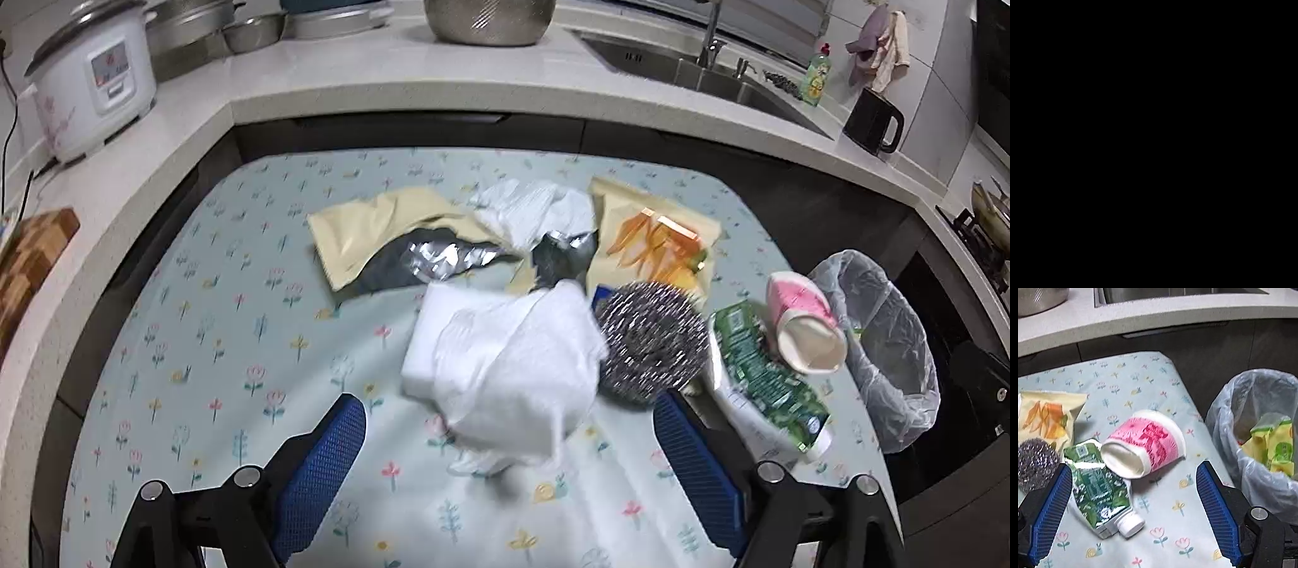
**Estimate the real-world distance between the pink paper cup at (1144, 447) and the spot at (1249, 297).**
61.3 centimetres

**Seen from the camera, which is farther off, the spot at (1257, 363) or the spot at (1139, 455)?**
the spot at (1257, 363)

**Please estimate how far the pale stone counter at (1171, 311) lies from the spot at (1047, 353).**
32.0 centimetres

**If I'm looking through this camera, how far away is the spot at (1192, 527)?**
24.5 centimetres

**How far off is the pale stone counter at (1171, 311) from whoever took this picture?**
51.4 centimetres

**Please report the distance between the lens and the pink paper cup at (1144, 447).**
24.2 centimetres

**Which object, the spot at (1239, 502) or the spot at (1249, 297), has more distance to the camera?**
the spot at (1249, 297)

